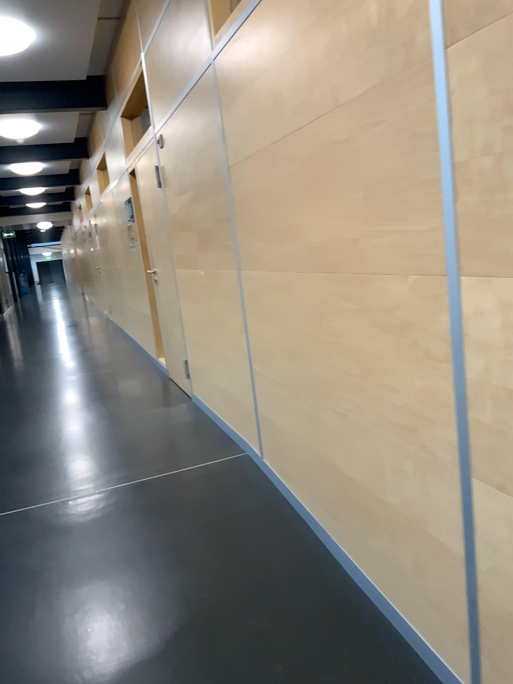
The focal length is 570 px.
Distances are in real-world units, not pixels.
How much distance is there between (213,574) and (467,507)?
120cm

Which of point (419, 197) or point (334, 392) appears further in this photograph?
point (334, 392)

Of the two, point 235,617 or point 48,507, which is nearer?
point 235,617

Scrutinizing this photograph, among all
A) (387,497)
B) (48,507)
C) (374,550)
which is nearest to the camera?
(387,497)

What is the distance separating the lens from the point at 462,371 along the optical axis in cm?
135

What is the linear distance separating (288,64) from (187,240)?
6.30 feet

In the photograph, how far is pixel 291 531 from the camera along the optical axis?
2469mm

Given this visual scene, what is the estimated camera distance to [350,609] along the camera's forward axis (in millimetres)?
1993

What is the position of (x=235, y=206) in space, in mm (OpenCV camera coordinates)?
(-98, -626, 2760)

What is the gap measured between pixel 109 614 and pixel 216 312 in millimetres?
1776

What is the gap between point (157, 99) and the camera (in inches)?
155

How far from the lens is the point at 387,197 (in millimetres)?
1533

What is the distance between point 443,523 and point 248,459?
1.79m

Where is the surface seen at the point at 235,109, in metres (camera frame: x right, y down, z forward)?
(-0.09, -1.01, 2.54)

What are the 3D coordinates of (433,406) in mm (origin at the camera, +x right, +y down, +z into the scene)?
(464, 187, 1485)

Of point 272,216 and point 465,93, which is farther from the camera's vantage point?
point 272,216

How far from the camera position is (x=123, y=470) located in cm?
325

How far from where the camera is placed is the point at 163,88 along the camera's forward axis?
12.2 ft

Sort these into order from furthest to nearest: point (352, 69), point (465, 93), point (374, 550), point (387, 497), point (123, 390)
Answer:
point (123, 390) > point (374, 550) > point (387, 497) > point (352, 69) > point (465, 93)

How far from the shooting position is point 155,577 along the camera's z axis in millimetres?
2254

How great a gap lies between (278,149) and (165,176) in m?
1.98

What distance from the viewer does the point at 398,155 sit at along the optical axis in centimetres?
146

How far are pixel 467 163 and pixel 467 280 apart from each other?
0.26 metres
